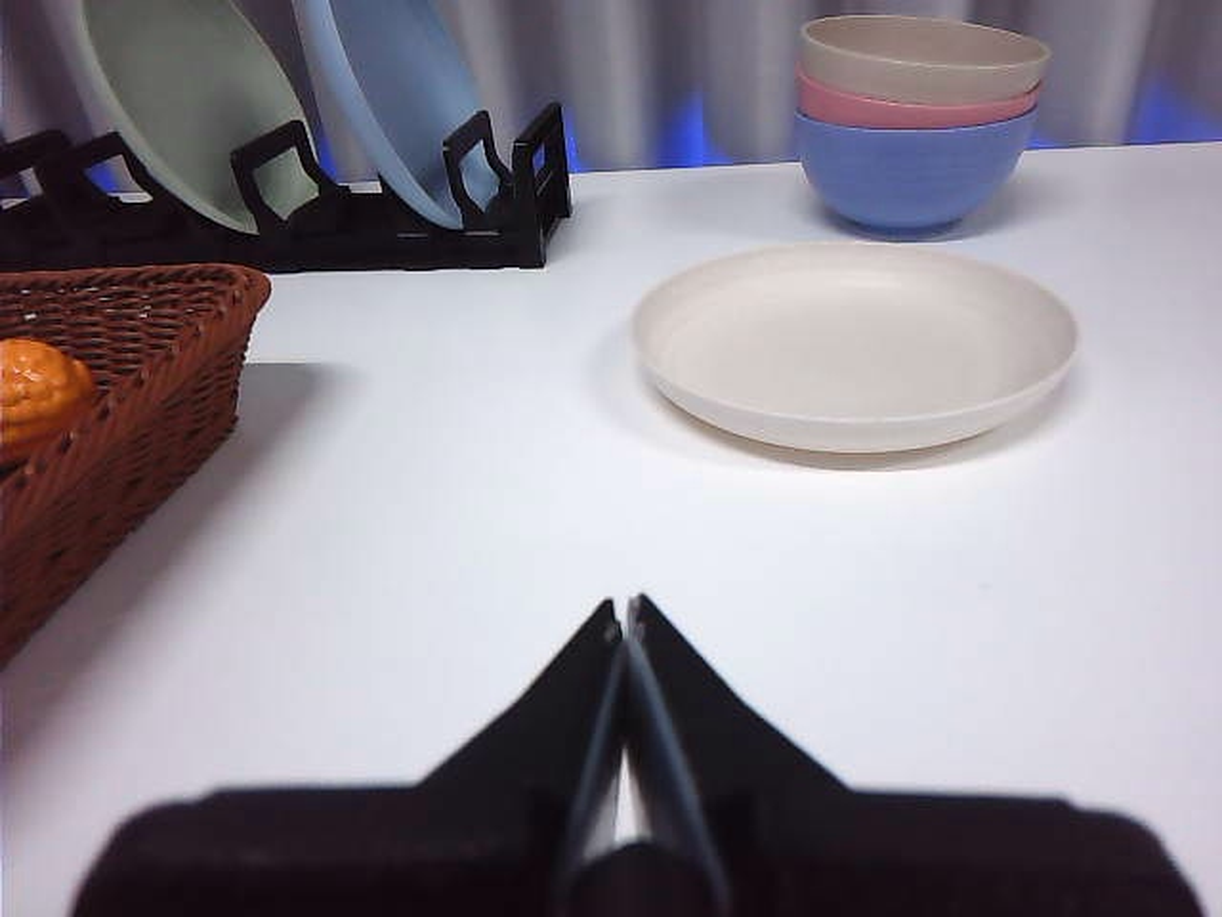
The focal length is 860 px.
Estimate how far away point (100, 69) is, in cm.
50.5
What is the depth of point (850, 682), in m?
0.26
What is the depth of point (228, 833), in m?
0.05
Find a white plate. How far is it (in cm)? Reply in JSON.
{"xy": [821, 344], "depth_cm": 43.3}
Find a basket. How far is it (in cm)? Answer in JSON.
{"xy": [73, 482], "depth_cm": 27.2}
